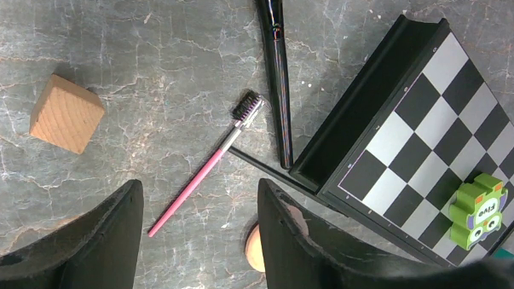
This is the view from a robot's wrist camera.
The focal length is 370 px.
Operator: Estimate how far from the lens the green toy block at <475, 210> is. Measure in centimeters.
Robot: 34.4 centimeters
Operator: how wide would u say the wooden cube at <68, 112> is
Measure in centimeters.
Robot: 3.3 centimeters
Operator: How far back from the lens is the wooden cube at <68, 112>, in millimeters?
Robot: 195 millimeters
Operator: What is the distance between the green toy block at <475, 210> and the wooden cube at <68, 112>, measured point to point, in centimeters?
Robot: 36.9 centimeters
